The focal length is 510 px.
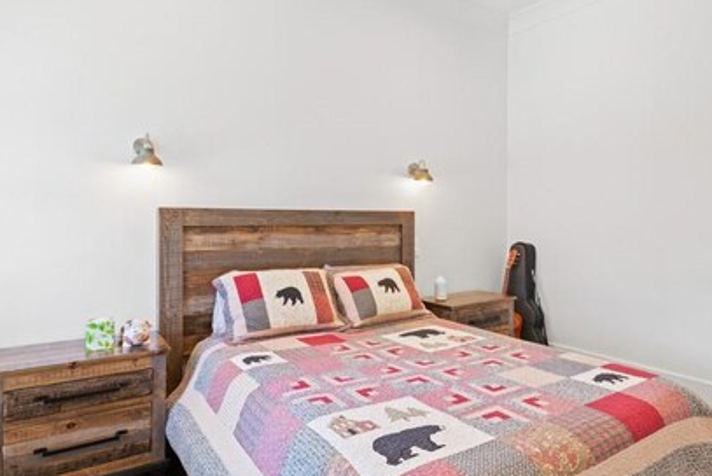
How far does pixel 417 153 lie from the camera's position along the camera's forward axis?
12.2ft

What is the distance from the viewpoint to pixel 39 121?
2.48 meters

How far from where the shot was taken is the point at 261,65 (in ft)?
10.1

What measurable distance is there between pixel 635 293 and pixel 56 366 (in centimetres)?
336

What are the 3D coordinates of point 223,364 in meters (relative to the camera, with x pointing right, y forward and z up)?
(-0.57, 2.26, -0.55)

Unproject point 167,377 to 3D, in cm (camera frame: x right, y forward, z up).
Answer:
(-94, 263, -70)

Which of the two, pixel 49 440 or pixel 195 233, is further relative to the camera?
pixel 195 233

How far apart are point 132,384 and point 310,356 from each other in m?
0.80

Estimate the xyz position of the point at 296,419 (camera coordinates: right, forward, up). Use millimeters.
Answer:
(-184, 1635, -575)

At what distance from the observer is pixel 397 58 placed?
3.60 m

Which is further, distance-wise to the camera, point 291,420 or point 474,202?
point 474,202

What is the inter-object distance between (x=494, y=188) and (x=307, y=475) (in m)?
3.23

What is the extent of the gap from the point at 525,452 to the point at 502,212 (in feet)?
10.2

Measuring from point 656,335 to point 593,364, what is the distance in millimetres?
1538

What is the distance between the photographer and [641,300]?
10.9 ft

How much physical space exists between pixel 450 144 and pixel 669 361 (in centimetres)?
213

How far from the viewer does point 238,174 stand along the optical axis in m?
3.00

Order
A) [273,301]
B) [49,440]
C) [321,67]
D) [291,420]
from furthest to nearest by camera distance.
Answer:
[321,67]
[273,301]
[49,440]
[291,420]

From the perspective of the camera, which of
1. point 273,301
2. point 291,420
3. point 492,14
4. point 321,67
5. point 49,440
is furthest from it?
point 492,14

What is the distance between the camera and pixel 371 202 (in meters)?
3.53

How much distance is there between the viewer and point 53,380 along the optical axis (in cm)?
217

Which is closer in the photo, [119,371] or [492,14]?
[119,371]

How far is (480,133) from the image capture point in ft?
13.3
